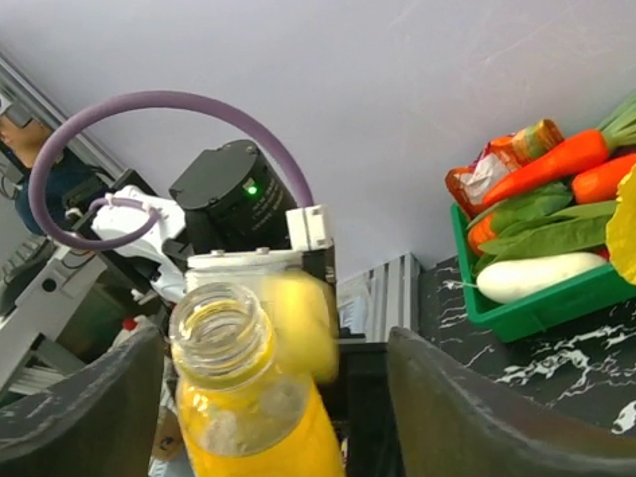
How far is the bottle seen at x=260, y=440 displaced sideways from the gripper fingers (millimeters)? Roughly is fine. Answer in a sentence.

In the left-right direction, the bottle seen at x=260, y=440 is displaced from the claw by 6 millimetres left.

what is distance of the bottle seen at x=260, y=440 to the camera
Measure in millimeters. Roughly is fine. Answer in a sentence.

The bottle seen at x=260, y=440 is at a depth of 168 millimetres.

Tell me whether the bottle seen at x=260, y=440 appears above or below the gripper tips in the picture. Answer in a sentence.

The bottle seen at x=260, y=440 appears below the gripper tips in the picture.

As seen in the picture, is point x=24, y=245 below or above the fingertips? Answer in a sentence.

Point x=24, y=245 appears above the fingertips in the picture.

